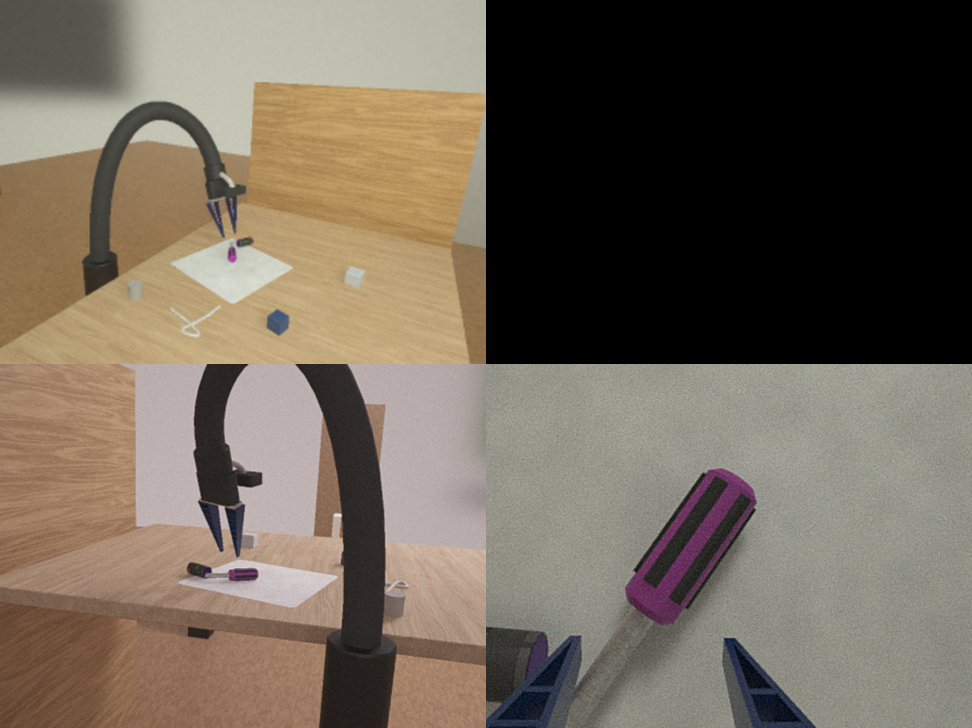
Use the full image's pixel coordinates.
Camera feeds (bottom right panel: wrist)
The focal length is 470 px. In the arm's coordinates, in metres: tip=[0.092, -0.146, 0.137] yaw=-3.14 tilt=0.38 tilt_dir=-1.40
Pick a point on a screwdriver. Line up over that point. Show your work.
Screwdriver: pixel (670, 575)
Where the gripper would land: (663, 626)
Offset right in the image ≈ 0.003 m
Offset up in the image ≈ 0.020 m
Image right, in the arm's axes = (cos(yaw), sin(yaw)) = (cos(-3.14), sin(-3.14)) = (-1.000, -0.002)
Image up, in the arm's axes = (-sin(yaw), cos(yaw)) = (0.002, -1.000)
Move = offset right × image right + offset up × image up = 0.003 × (-1.000, -0.002) + 0.020 × (0.002, -1.000) = (-0.003, -0.020) m
Target = tip + move = (0.092, -0.146) + (-0.003, -0.020) = (0.089, -0.166) m
Distance to move = √((-0.003)² + (-0.020)²) = 0.02022 m
Lined up before the move (within 0.02 m)? 0.02022 ≥ 0.02, so no
